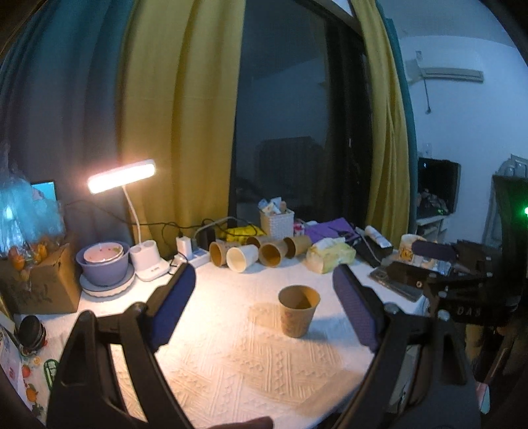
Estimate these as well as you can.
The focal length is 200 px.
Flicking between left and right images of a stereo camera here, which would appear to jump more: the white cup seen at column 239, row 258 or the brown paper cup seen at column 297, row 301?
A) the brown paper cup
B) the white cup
A)
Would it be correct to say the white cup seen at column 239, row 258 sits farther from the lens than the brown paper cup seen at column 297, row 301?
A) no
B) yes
B)
